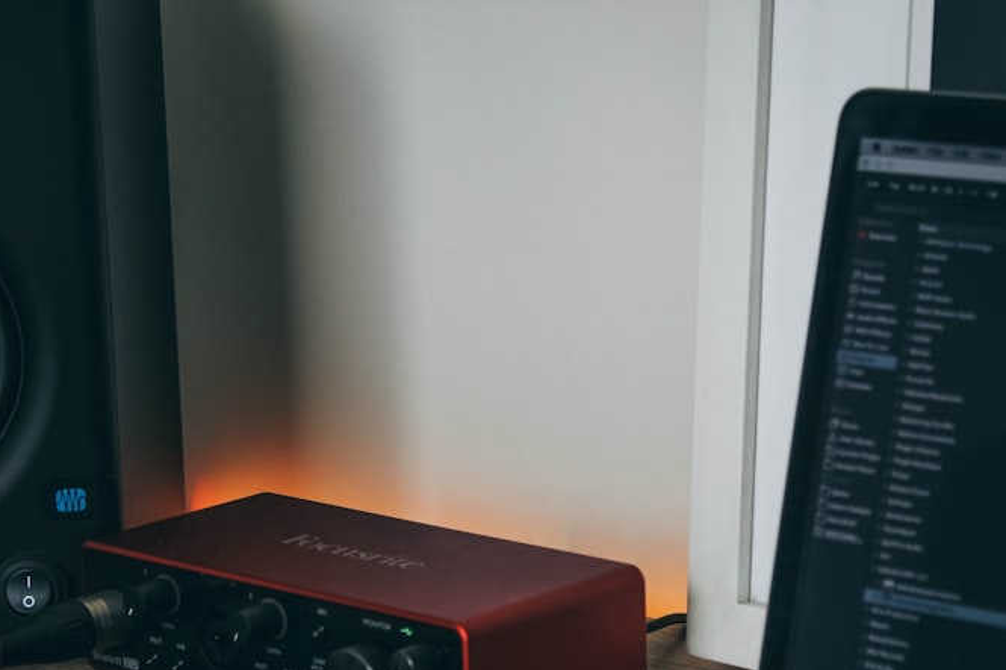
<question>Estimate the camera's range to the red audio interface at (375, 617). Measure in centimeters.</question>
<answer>About 83.9 cm</answer>
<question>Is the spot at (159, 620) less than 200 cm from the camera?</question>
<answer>Yep</answer>
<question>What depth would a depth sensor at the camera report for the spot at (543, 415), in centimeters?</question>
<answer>About 99.6 cm</answer>
